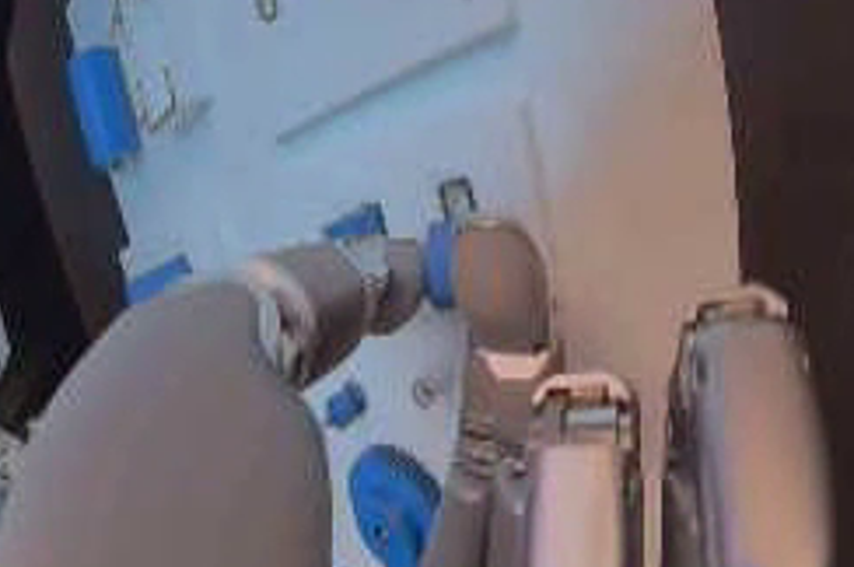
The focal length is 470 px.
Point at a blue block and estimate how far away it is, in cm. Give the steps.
Location: (106, 113)
Edge pixels: (87, 51), (118, 163)
Size in pixels = sqrt((118 - 87)**2 + (163 - 51)**2) = 116 px
Actual size ~ 6.2 cm
Distance from the camera = focal length * actual size / size in pixels = 470 * 6.2 / 116 = 25.1 cm
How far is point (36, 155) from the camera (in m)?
0.51
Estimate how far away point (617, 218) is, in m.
0.12
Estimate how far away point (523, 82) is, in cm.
11.9
